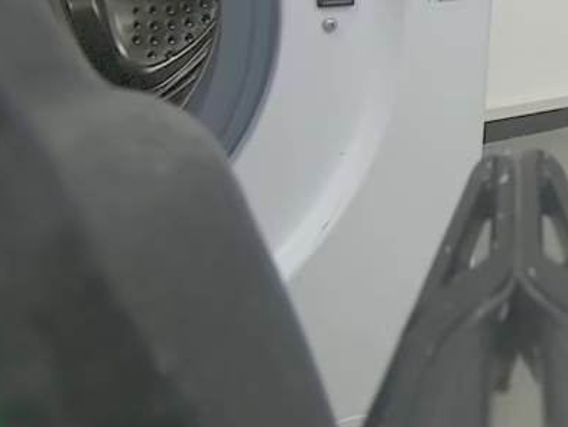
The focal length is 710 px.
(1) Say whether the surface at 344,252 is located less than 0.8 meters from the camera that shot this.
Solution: yes
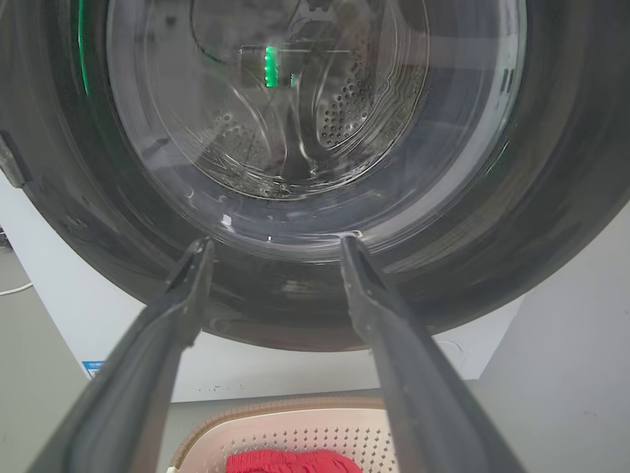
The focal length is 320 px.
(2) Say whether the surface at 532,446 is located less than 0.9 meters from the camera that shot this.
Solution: yes
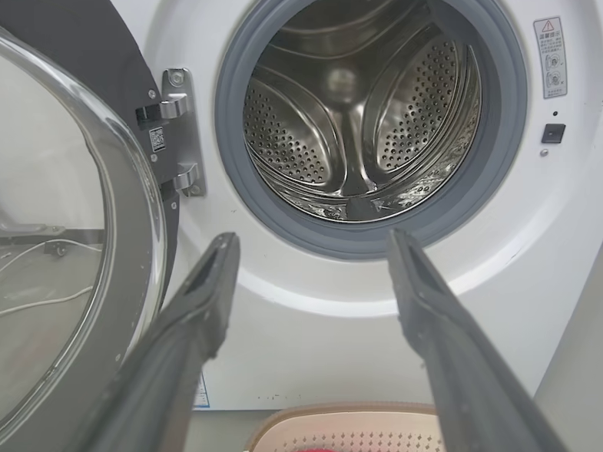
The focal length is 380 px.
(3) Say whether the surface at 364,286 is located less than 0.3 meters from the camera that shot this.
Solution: no
